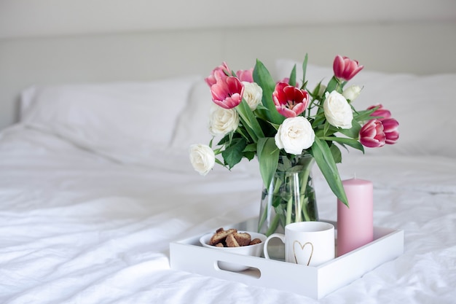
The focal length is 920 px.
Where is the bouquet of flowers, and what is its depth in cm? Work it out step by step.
Location: (289, 120)
Opposite edges: (209, 120), (397, 122)
Size in pixels = √((397 − 209)² + (122 − 120)²) = 188 px
Physical size ≈ 34.8 cm
Depth = focal length × physical size ÷ size in pixels = 920 × 34.8 ÷ 188 = 170.3 cm
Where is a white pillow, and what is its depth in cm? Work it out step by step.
Location: (110, 115)
Opposite edges: (21, 115), (178, 114)
Size in pixels = √((178 − 21)² + (115 − 114)²) = 157 px
Physical size ≈ 57.3 cm
Depth = focal length × physical size ÷ size in pixels = 920 × 57.3 ÷ 157 = 335.8 cm
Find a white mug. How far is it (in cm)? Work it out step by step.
Location: (307, 243)
Opposite edges: (264, 244), (334, 242)
Size in pixels = √((334 − 264)² + (244 − 242)²) = 70 px
Physical size ≈ 12.3 cm
Depth = focal length × physical size ÷ size in pixels = 920 × 12.3 ÷ 70 = 161.7 cm
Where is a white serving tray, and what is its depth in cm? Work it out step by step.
Location: (288, 270)
Opposite edges: (172, 264), (401, 253)
Size in pixels = √((401 − 172)² + (264 − 253)²) = 229 px
Physical size ≈ 40.7 cm
Depth = focal length × physical size ÷ size in pixels = 920 × 40.7 ÷ 229 = 163.5 cm
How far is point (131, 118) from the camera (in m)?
3.325
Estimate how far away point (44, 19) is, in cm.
377.6
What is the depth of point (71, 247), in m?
1.876
